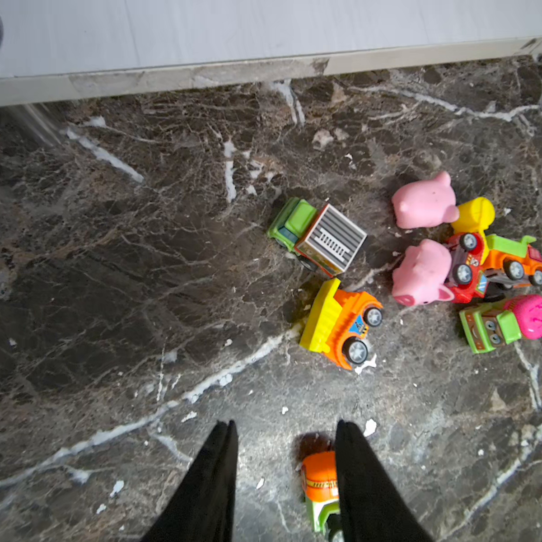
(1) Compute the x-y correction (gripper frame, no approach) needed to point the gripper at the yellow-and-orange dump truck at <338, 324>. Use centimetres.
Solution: Right 3.1 cm, then down 2.4 cm.
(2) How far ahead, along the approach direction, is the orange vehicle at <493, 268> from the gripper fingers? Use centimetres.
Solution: Around 12.5 cm.
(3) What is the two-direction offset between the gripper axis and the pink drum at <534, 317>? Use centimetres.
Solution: Right 16.4 cm, then down 3.3 cm.
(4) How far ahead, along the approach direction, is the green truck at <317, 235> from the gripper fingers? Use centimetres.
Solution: Around 9.6 cm.
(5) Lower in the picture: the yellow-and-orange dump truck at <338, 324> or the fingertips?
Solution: The fingertips.
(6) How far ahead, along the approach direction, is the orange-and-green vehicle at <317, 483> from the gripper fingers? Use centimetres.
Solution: Around 3.8 cm.
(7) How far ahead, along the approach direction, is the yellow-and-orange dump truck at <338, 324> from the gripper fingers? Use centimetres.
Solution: Around 8.3 cm.
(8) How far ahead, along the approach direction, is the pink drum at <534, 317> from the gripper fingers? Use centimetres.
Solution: Around 10.1 cm.
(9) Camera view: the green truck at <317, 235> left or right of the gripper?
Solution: Right.
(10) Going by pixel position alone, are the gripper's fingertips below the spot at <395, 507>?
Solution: No.
